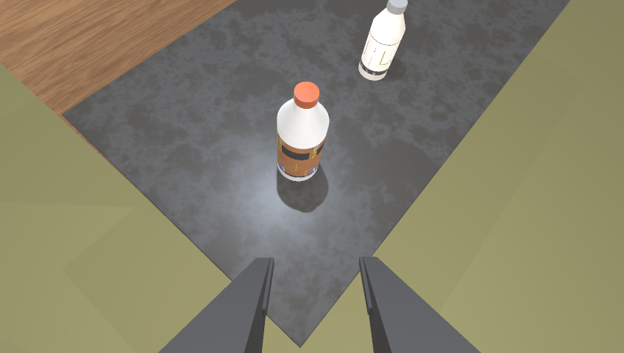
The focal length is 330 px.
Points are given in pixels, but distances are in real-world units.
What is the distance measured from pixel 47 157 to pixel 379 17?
1.577m

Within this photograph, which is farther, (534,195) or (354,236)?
(534,195)

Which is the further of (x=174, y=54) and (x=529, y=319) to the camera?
(x=529, y=319)

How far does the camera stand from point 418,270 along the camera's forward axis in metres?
1.409

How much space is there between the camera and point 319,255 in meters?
0.501

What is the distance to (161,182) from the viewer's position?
522 millimetres

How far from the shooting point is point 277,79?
62.5 centimetres

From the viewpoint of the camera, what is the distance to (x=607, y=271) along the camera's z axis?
1488 millimetres

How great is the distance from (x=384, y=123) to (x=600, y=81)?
2131 mm

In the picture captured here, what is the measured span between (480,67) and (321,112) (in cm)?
45.8

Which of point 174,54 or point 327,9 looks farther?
point 327,9

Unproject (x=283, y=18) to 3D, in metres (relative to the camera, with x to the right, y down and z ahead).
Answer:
(-0.059, -0.332, 0.689)

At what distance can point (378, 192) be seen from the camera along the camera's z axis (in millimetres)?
552

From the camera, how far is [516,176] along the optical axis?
5.384ft

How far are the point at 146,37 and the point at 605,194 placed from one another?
6.909 feet

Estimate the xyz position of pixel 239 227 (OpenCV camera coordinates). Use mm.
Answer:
(-111, 79, 506)

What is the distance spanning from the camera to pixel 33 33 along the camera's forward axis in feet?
2.024
